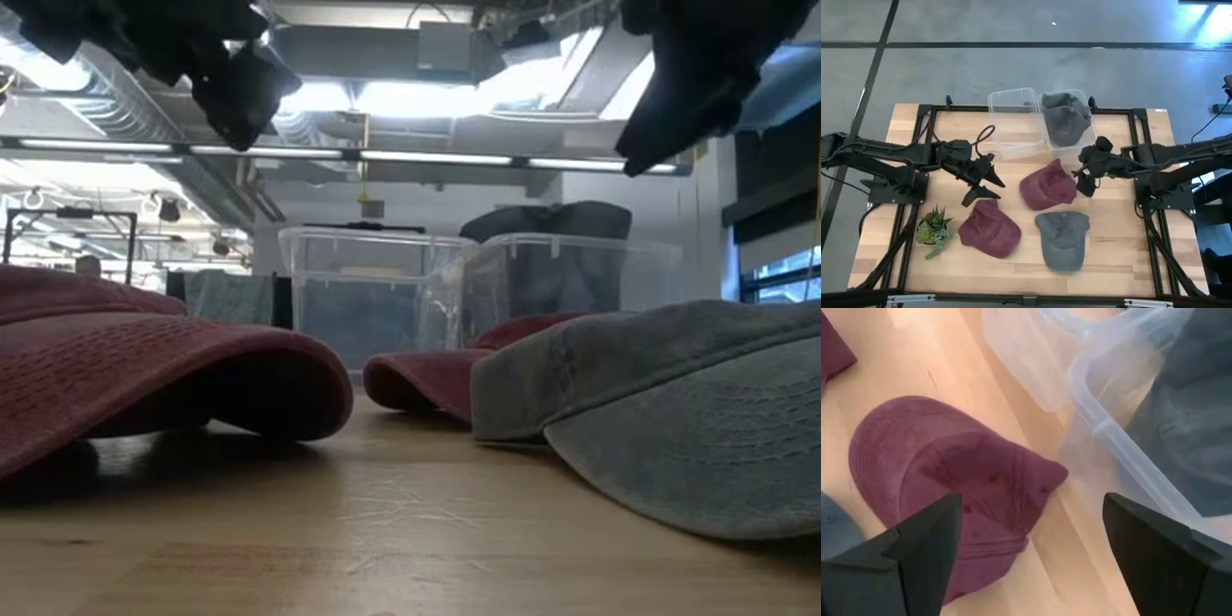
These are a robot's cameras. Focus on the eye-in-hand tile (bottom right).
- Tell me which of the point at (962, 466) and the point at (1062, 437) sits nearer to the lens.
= point at (962, 466)
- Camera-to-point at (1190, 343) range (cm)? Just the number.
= 21.4
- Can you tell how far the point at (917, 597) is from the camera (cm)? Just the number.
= 6.5
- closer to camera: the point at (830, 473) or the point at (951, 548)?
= point at (951, 548)
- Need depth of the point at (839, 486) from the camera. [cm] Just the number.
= 28.1
